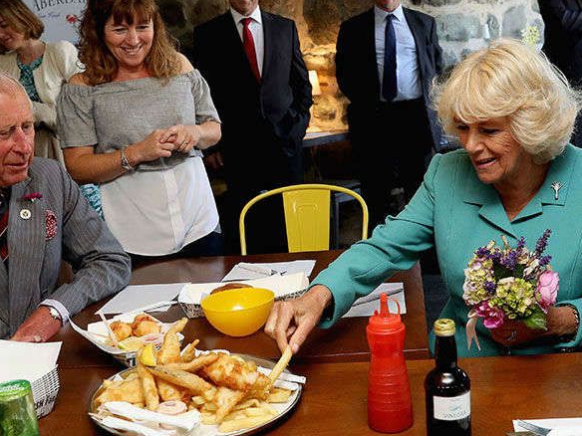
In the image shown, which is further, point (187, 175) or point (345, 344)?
point (187, 175)

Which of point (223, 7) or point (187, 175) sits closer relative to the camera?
point (187, 175)

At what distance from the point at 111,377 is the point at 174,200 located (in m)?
1.28

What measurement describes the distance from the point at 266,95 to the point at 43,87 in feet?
4.24

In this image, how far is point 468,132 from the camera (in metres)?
1.78

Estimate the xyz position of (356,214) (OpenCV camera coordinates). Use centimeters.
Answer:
(48, -3, 576)

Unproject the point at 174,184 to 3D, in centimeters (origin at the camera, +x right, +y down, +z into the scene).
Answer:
(-41, -12, 272)

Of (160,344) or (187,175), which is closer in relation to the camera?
(160,344)

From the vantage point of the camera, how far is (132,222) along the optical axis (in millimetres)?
2708

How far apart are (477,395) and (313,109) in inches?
173

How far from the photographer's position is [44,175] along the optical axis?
215 cm

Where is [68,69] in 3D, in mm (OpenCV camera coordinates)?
(-1174, -785, 4082)

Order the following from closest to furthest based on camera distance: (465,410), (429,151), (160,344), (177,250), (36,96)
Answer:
(465,410) < (160,344) < (177,250) < (36,96) < (429,151)

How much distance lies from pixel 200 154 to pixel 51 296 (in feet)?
3.25

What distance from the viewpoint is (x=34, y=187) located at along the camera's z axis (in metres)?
2.12

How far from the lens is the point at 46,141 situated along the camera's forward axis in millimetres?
4294

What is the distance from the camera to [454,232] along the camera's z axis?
1.90 meters

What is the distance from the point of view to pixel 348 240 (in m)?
5.74

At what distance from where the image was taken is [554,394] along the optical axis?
135 centimetres

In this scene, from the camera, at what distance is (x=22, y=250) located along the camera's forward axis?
200 cm

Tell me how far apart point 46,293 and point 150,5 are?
1.07 m

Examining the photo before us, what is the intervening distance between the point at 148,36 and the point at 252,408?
5.56 feet

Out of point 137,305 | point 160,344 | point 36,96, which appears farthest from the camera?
point 36,96
